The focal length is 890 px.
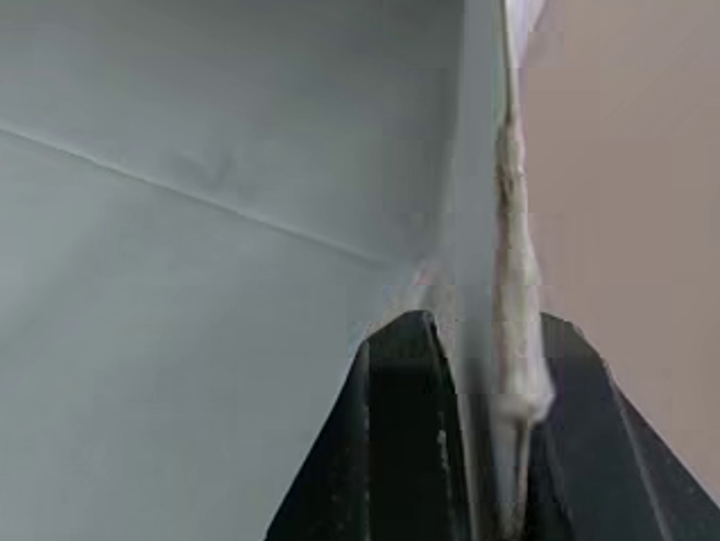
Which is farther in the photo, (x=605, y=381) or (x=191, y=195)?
(x=191, y=195)

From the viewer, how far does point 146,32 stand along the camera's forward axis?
17.9 cm

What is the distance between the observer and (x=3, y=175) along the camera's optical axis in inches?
6.56

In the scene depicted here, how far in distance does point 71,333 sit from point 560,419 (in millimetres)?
104

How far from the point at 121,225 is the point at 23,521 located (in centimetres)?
5.3

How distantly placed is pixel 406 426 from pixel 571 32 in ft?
0.396

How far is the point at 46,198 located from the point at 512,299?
4.52 inches

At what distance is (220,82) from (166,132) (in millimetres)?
15

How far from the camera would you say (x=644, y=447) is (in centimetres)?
6.8

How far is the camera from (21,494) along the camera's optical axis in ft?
0.454

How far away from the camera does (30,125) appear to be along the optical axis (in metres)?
0.171

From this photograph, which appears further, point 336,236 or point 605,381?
point 336,236

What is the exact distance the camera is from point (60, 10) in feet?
0.601

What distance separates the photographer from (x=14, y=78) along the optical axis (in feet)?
0.580

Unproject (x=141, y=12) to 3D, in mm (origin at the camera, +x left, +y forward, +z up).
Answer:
(44, 181, 52)

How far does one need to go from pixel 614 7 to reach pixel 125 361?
0.370 feet

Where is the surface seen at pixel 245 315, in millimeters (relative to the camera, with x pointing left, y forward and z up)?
(19, 151, -8)

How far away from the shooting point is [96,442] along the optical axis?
0.142m

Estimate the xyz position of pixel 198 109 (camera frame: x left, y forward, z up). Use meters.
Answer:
(0.031, 0.170, 0.031)

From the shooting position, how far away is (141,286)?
0.155 metres
